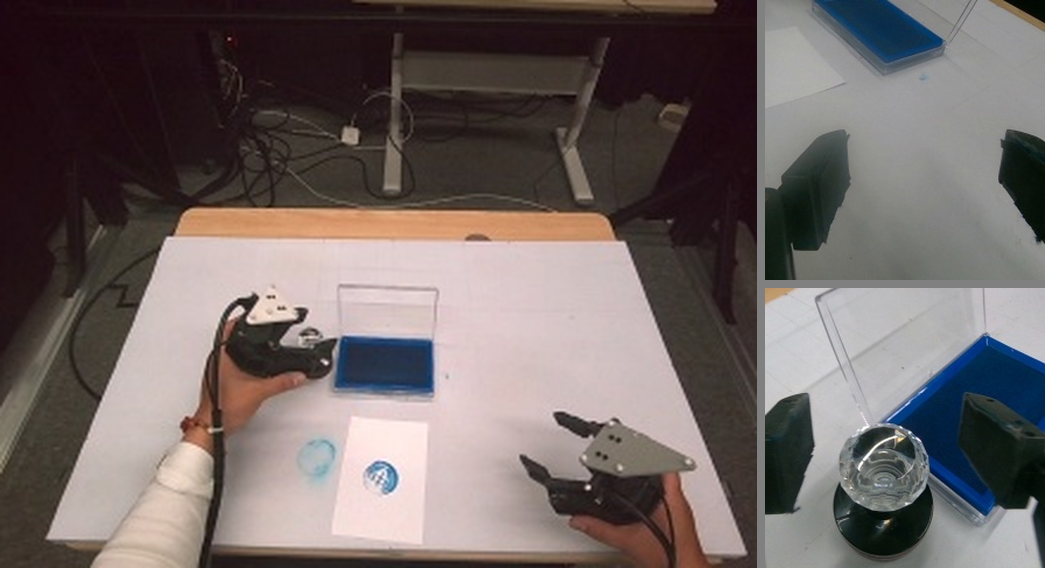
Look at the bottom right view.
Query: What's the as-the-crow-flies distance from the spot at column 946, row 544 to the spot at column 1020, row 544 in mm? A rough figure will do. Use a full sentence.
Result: Going straight from the spot at column 946, row 544 to the spot at column 1020, row 544 covers 40 mm.
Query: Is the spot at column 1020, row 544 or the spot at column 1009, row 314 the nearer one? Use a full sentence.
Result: Comparing the spot at column 1020, row 544 with the spot at column 1009, row 314, the nearer to the camera is the spot at column 1020, row 544.
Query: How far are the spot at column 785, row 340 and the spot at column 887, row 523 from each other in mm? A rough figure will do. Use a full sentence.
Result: The Euclidean distance from the spot at column 785, row 340 to the spot at column 887, row 523 measures 204 mm.
